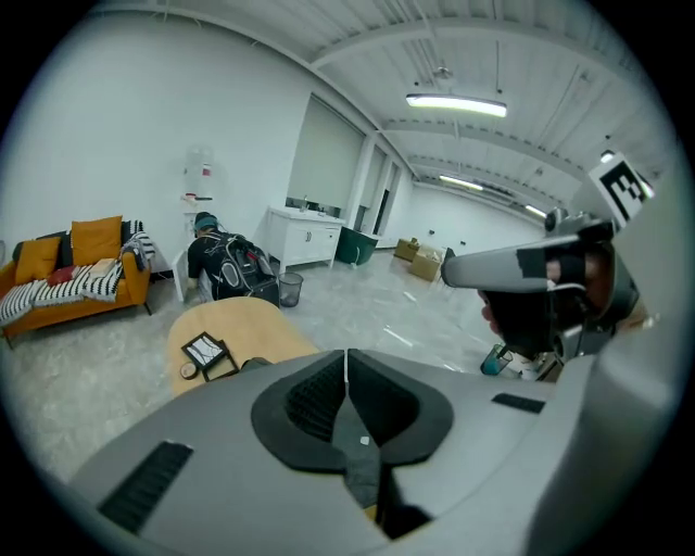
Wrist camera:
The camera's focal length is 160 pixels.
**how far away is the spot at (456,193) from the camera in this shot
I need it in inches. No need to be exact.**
161

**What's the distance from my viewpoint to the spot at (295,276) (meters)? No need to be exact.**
1.46

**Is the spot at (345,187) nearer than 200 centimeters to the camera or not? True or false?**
false

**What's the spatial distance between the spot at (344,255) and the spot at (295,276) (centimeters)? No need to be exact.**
138

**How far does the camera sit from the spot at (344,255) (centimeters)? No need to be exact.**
272

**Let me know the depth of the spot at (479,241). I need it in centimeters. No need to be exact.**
404

